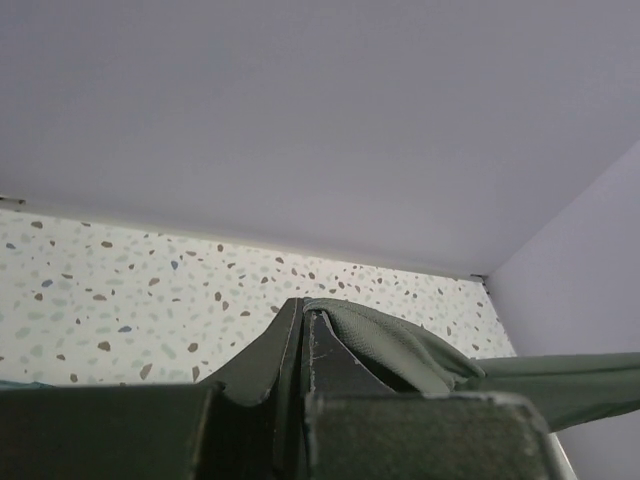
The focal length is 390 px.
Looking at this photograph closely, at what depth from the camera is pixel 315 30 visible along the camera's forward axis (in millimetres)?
555

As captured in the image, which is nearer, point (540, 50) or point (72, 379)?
point (72, 379)

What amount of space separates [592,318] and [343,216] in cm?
59.2

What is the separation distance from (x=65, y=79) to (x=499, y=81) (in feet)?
2.236

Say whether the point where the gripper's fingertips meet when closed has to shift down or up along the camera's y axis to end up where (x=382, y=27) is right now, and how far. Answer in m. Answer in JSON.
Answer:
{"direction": "up", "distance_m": 0.340}

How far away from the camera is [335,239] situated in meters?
0.903

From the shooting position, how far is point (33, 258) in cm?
63.5

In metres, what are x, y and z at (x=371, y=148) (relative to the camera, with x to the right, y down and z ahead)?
(0.084, -0.176, 0.726)

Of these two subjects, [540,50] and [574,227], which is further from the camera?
[574,227]

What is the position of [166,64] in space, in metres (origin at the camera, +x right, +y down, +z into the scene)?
(-0.232, -0.259, 0.559)

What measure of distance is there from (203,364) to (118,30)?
50.4 cm

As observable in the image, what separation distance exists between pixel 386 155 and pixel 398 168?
0.045m

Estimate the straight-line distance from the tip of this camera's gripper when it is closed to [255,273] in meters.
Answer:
0.663

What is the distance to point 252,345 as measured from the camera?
0.097 meters

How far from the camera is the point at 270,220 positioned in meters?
0.827

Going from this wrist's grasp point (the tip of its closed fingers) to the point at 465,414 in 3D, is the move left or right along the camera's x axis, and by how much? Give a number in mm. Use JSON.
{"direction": "right", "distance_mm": 20}

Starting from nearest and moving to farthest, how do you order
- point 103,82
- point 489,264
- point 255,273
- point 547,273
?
point 103,82 < point 255,273 < point 547,273 < point 489,264

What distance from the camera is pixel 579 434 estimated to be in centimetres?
82.1

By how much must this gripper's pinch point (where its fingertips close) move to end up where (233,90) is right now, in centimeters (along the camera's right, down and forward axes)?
(-13.6, -26.2, 45.5)

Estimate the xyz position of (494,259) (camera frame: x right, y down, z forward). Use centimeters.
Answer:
(46.2, 4.4, 106.7)

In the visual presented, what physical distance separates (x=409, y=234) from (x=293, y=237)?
10.92 inches

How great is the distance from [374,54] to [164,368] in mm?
585

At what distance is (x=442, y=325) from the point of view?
0.914m

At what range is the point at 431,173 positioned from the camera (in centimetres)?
79.4

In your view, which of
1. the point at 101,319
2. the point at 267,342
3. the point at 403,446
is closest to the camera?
the point at 403,446

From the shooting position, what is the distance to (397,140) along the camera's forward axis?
0.720m

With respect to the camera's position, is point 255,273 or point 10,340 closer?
point 10,340
